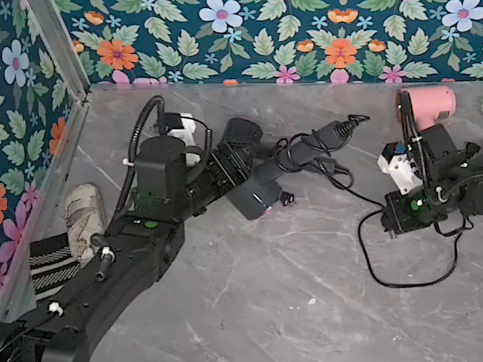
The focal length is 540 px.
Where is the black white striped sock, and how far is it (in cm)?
(44, 252), 96.2 cm
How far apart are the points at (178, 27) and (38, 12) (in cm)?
26.9
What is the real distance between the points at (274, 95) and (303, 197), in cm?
27.8
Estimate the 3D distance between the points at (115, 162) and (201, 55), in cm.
29.5
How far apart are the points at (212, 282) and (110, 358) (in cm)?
19.6
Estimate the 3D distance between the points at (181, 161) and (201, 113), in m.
0.50
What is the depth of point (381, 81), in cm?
126.5
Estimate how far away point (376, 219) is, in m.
1.01
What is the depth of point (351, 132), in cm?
75.8
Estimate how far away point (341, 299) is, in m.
0.92
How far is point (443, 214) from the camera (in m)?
0.81
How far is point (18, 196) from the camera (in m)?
1.04
